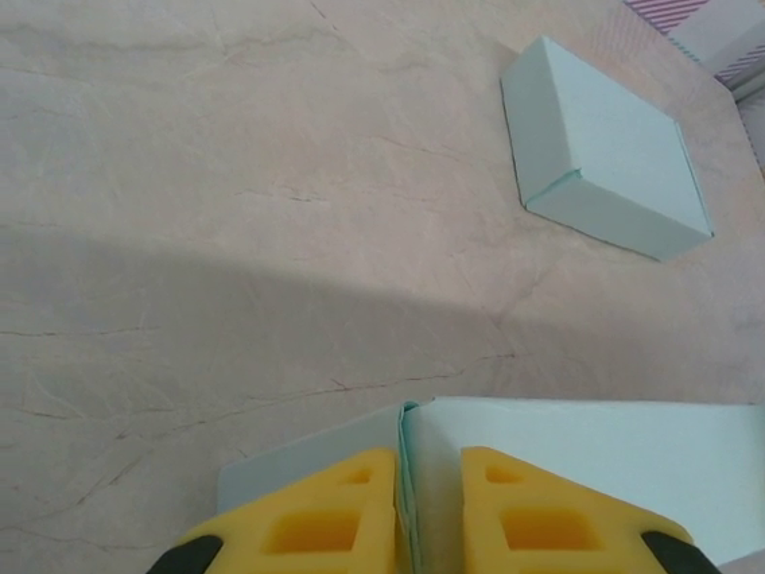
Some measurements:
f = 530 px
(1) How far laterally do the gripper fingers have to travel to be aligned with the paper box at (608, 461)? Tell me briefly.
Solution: Something like 0.041 metres right.
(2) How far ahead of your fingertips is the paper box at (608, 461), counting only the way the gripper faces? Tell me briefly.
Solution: About 0.021 metres.
